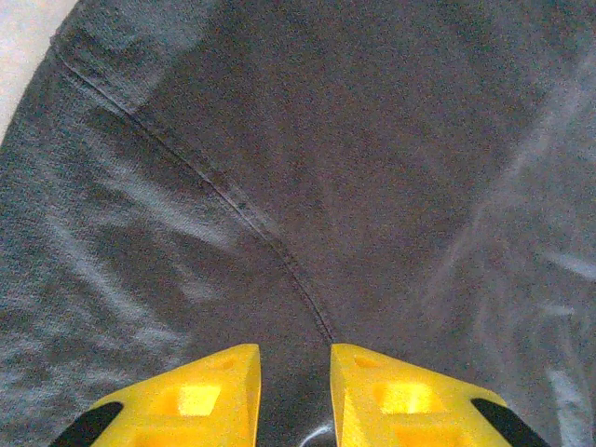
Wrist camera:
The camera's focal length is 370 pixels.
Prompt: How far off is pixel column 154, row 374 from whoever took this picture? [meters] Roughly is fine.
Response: 0.16 meters

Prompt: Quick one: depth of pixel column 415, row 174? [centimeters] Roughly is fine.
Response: 17 centimeters

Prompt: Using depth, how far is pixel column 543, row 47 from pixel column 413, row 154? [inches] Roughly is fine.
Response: 3 inches

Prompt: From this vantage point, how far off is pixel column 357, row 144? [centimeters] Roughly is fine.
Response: 15 centimeters

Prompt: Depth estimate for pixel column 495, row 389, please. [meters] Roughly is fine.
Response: 0.23 meters

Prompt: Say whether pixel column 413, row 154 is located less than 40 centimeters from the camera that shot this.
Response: Yes

